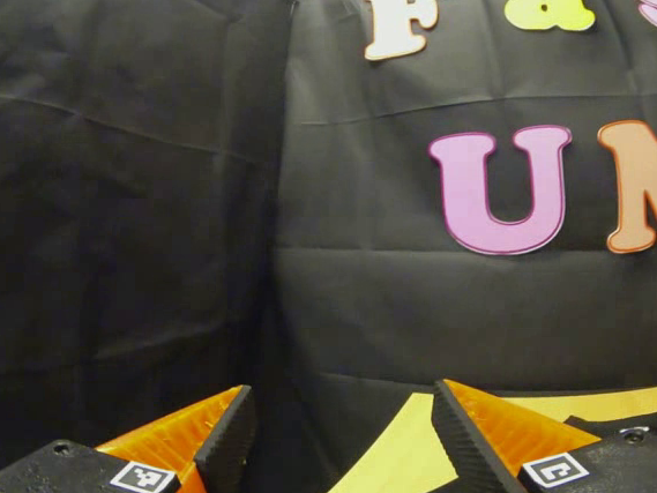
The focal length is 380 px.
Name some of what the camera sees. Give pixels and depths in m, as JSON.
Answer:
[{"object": "table", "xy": [383, 475], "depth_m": 0.442}]

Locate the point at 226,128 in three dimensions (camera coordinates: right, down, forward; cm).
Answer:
(-22.0, -28.2, 72.4)

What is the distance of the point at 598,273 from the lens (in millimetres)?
588

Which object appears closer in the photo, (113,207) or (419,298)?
(113,207)

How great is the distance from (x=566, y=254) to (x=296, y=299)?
65.7 cm

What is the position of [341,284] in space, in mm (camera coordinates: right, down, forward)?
(30, 105, 878)

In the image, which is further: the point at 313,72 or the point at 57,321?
the point at 313,72

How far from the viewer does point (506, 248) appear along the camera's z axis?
0.690 meters

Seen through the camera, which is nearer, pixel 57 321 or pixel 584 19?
pixel 57 321

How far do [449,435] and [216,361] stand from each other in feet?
2.214

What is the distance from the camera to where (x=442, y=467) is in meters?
0.437

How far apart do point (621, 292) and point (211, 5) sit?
3.685ft

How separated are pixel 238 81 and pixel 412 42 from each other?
459 mm

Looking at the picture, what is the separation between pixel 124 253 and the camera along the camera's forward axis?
504 millimetres

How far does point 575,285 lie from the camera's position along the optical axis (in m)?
0.614

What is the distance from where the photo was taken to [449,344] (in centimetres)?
74.5

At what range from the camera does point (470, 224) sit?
73.0cm

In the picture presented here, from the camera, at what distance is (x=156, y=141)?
1.802ft
